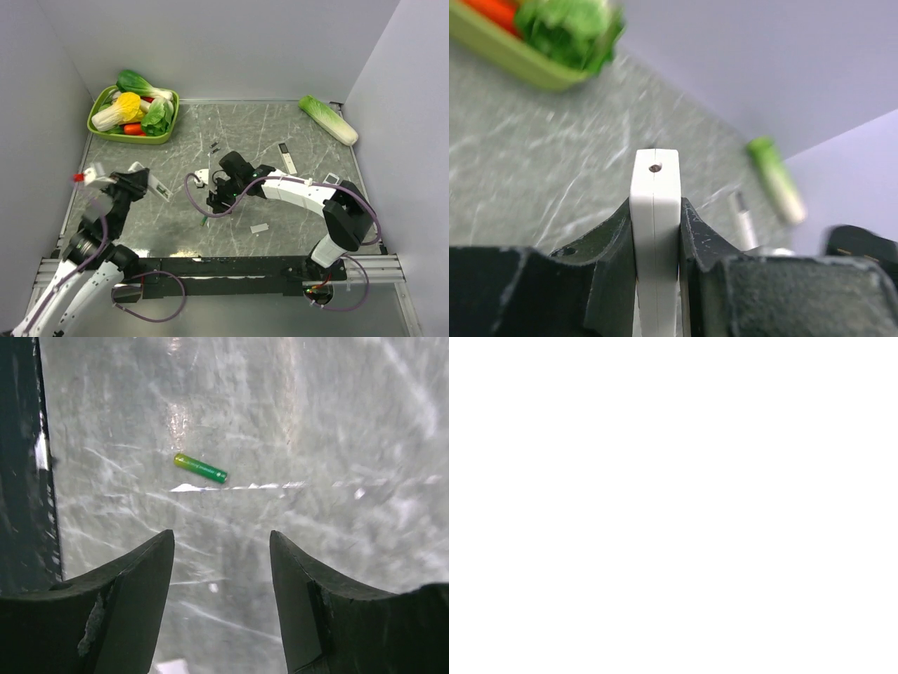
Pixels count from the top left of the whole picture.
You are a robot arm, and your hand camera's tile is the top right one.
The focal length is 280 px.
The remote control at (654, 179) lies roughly 1.7 inches from the fingertips.
